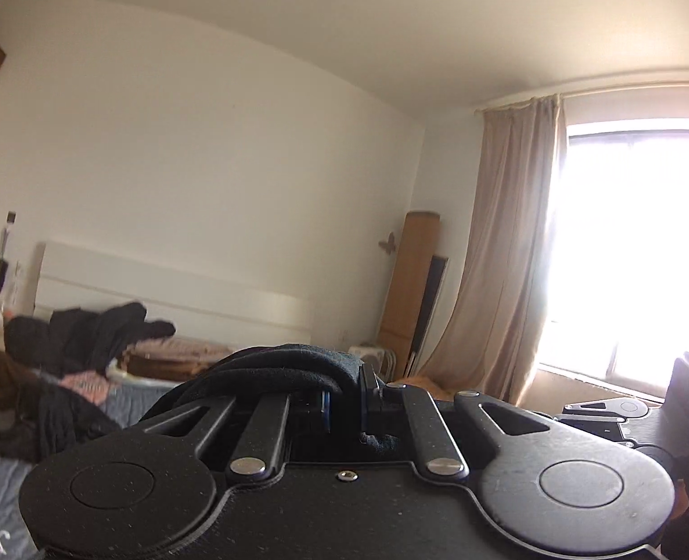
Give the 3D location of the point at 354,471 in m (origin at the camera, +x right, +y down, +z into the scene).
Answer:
(0.002, 0.039, 0.061)

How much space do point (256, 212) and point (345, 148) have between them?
0.823 meters

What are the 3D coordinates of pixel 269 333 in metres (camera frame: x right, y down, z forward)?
(-0.467, 0.331, 2.041)

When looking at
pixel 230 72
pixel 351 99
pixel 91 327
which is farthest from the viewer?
pixel 351 99

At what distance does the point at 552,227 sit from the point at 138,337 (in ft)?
7.101

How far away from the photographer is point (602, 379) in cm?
126.8

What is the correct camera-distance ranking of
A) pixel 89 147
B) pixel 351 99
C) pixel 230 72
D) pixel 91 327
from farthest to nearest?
pixel 351 99, pixel 230 72, pixel 89 147, pixel 91 327

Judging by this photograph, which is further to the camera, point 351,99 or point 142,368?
point 351,99

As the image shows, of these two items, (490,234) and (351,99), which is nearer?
(490,234)

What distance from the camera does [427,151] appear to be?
2630mm

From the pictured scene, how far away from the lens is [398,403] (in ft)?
0.312

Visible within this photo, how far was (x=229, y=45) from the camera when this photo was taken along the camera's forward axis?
1786 millimetres

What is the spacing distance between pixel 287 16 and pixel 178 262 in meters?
1.668

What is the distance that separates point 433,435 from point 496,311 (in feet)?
5.835

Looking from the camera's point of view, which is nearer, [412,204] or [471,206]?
[471,206]

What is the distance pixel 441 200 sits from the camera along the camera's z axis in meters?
2.384

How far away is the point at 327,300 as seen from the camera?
2286 millimetres

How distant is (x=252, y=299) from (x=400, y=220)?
51.33 inches

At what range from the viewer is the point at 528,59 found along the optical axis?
60.44 inches

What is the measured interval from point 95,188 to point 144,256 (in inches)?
20.47

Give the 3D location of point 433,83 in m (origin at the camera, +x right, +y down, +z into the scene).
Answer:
(0.643, -1.436, 2.093)

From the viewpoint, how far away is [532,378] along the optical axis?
1.437m

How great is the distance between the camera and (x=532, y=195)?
66.01 inches
